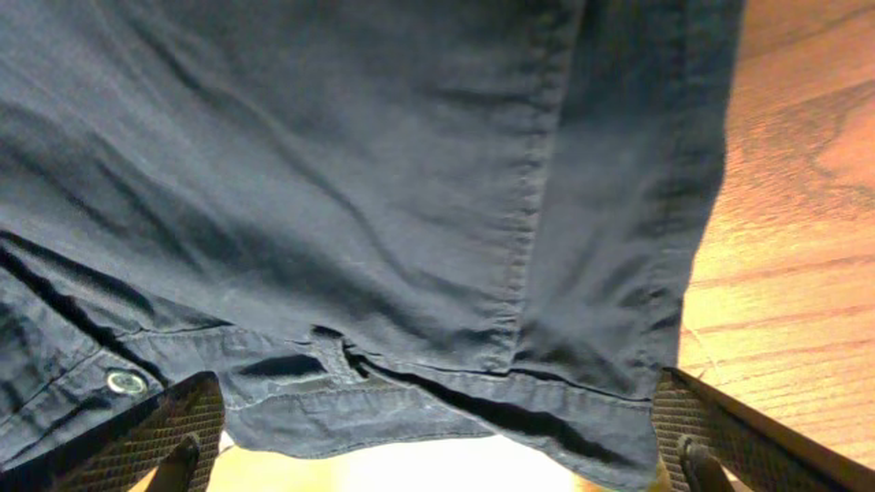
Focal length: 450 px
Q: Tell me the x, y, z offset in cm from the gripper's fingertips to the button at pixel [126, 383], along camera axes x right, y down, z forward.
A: [-14.5, 3.1, 11.2]
